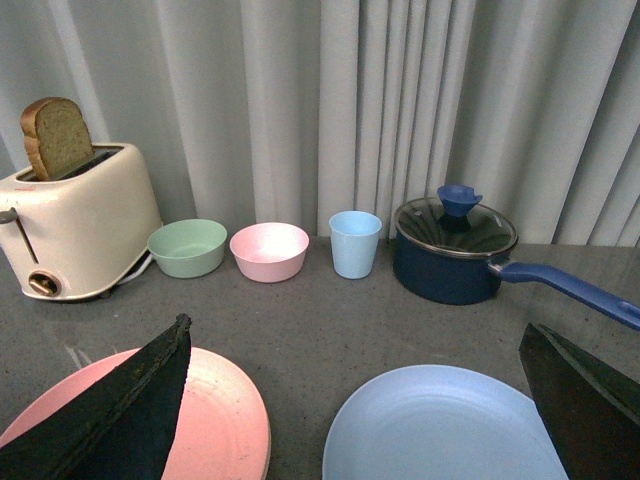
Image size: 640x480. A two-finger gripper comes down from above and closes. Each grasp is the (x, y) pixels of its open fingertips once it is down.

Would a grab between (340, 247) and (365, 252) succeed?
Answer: No

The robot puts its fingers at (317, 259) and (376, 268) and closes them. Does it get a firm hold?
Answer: No

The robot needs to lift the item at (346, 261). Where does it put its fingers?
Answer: [[323, 244], [382, 254]]

